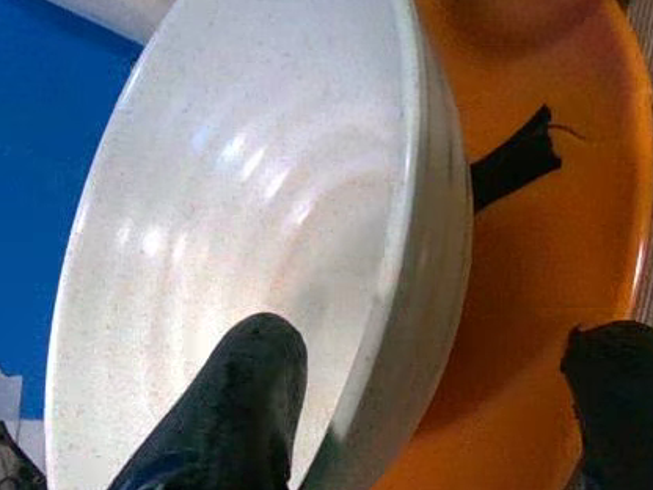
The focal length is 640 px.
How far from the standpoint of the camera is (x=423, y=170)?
88mm

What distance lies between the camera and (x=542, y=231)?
0.451 feet

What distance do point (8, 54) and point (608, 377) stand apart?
326mm

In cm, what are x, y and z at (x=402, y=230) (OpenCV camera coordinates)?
(1.0, -0.2, 8.5)

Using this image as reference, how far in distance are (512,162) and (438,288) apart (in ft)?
0.212

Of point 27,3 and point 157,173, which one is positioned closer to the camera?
point 157,173

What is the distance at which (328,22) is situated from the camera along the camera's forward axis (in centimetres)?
16.1

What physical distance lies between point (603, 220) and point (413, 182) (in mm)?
60

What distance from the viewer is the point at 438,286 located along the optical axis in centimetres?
9.9

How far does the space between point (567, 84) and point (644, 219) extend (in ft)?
0.127

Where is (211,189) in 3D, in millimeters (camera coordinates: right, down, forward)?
(-37, -18, 211)

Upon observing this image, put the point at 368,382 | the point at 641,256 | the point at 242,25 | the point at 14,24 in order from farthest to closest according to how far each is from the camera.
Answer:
the point at 14,24
the point at 242,25
the point at 641,256
the point at 368,382

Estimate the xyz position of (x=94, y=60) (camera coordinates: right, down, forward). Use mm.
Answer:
(-117, -94, 341)

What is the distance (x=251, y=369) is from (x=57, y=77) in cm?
29.7

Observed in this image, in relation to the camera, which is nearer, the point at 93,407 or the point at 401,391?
the point at 401,391

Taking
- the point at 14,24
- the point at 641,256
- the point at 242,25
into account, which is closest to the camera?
the point at 641,256

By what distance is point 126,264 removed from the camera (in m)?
0.213

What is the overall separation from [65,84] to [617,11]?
0.284 metres

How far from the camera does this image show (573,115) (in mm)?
137

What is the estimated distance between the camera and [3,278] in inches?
13.24

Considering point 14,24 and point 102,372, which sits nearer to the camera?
point 102,372

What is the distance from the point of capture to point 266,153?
20.2cm

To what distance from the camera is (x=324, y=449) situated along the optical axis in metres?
0.086
